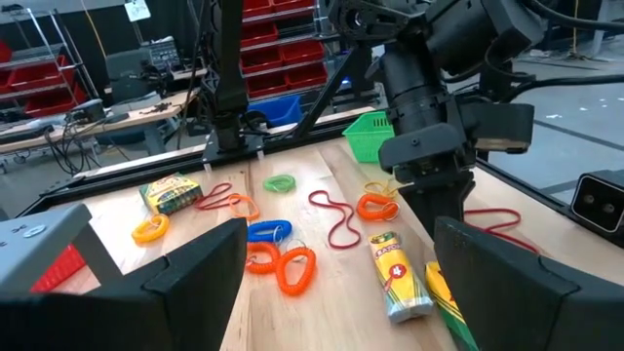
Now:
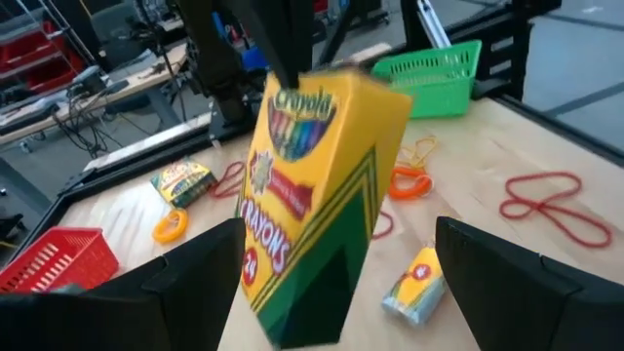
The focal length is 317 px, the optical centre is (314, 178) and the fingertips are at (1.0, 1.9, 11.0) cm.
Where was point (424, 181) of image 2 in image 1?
[391, 206]
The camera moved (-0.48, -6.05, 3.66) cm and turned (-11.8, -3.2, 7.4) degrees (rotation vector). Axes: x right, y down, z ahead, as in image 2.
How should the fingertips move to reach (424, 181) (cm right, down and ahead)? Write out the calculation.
In image 1: (391, 206)
Lens distortion: small
Corrected for the turn = (391, 206) rotated by (11.8, 3.2, -7.4) degrees = (409, 129)
Disparity in y = 129 - 181 = -52 px
Pixels from centre = 129 - 178 = -49 px
Depth = (focal length · move down - pixels from centre · move ahead) / disparity = (317 · (-6.05) - (-49) · 3.66) / (-52) = (-1917.85 - (-179.34)) / (-52) = -1738.51 / (-52) = 33.4 cm
Right of the camera = (x - centre x) · depth / focal length = (424 - 314) · 33.4 / 317 = 11.6 cm
Down from the camera = (y - centre y) · depth / focal length = (181 - 178) · 33.4 / 317 = 0.3 cm
From the fingertips = (right, down, depth) - fingertips = (11.6, 0.3, 33.4) - (1.0, 1.9, 11.0) = (10.6, -1.6, 22.4) cm
If I closed now, would that point be between the fingertips? no
